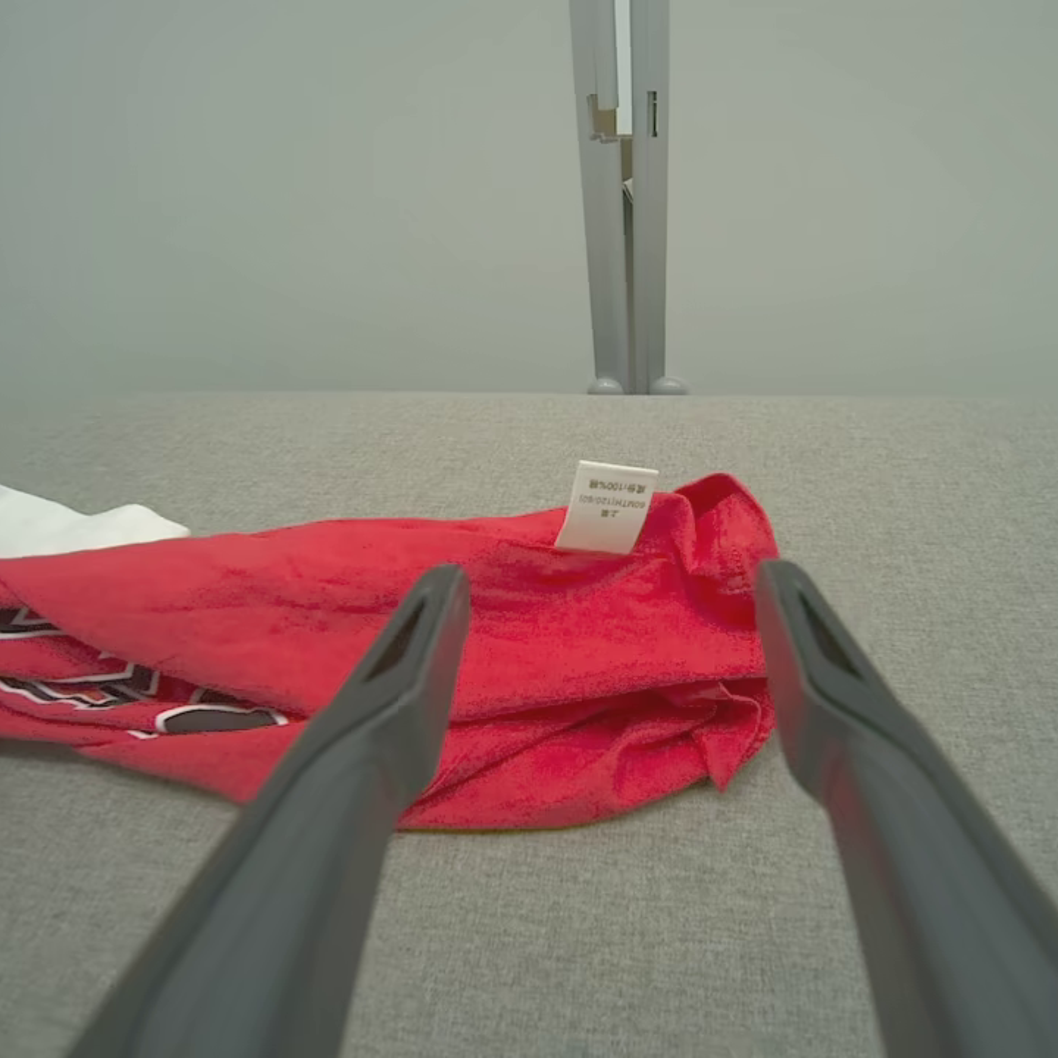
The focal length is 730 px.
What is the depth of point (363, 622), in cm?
23.5
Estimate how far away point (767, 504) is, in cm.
34.6
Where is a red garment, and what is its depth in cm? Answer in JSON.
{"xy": [157, 656], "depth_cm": 23.2}
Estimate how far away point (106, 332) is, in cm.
81.7
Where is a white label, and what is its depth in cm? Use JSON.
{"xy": [609, 504], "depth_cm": 22.3}
